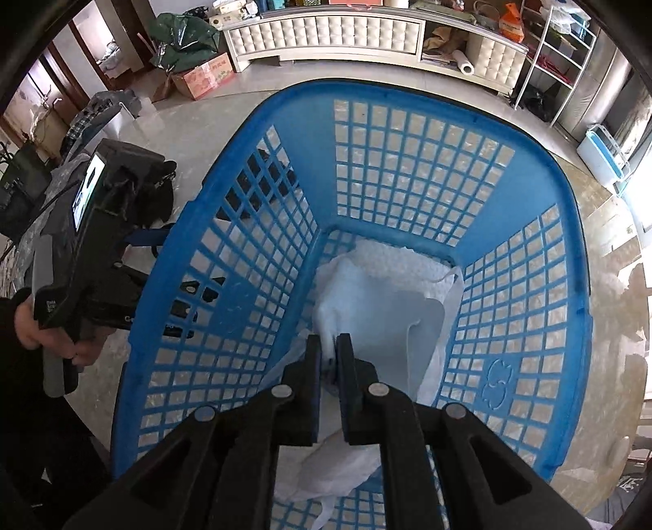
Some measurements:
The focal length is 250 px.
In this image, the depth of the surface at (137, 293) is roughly 12 centimetres.
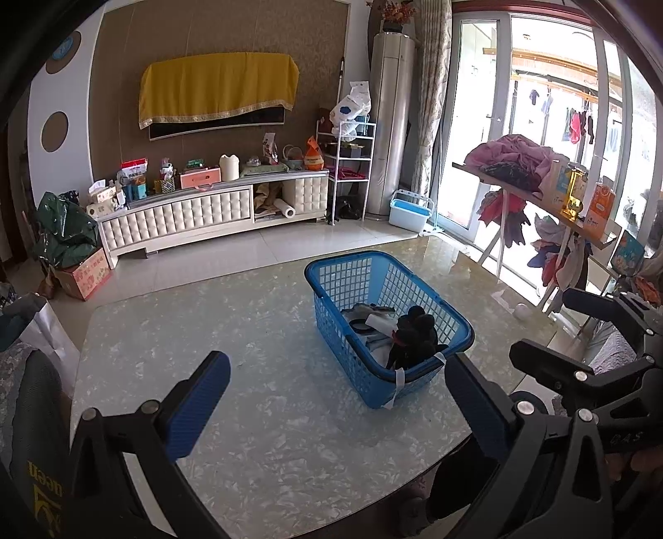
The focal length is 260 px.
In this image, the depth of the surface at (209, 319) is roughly 47 centimetres.
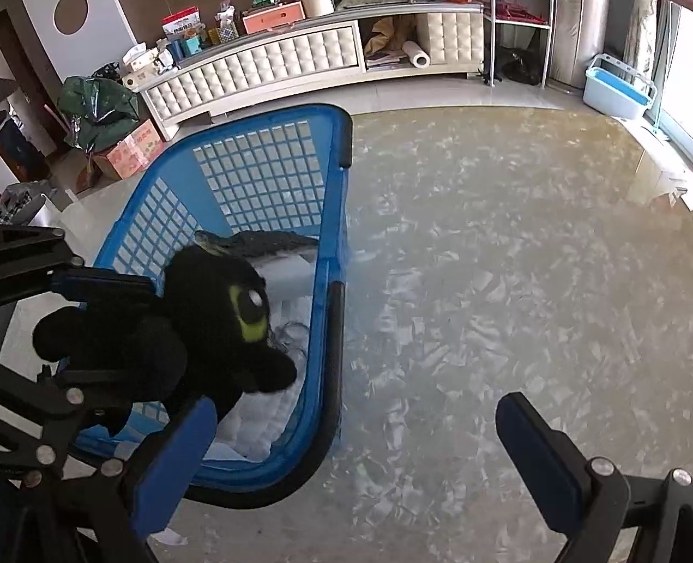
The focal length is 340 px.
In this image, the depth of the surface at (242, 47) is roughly 115 centimetres.
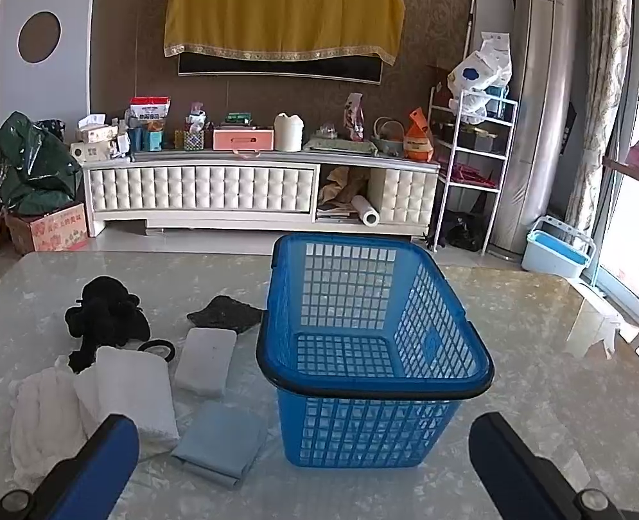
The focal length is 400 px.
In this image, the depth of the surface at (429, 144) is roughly 170 centimetres.
